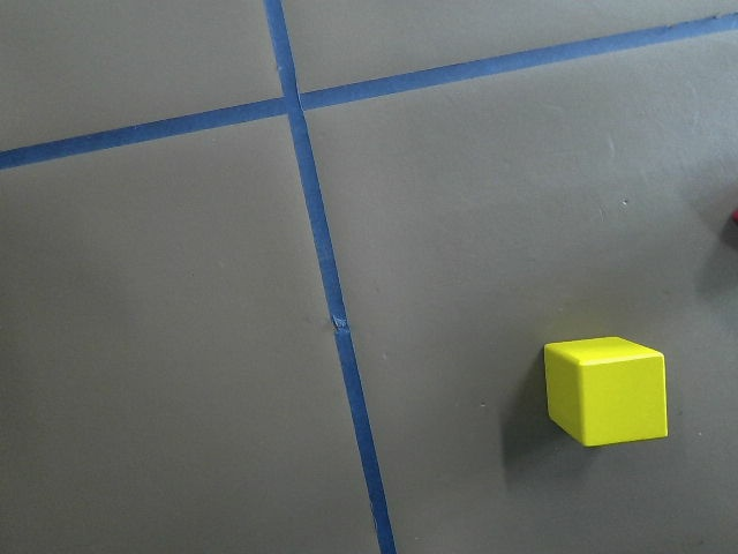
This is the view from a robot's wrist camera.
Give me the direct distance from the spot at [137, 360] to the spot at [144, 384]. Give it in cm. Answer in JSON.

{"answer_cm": 1.5}

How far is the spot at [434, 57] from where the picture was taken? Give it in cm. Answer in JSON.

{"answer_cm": 31.8}

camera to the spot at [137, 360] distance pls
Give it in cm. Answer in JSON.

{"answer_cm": 32.2}

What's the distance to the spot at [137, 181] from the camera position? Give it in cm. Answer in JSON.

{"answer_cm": 31.3}

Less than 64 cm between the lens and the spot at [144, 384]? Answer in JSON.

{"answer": true}

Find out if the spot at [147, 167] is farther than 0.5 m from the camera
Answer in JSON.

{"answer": false}

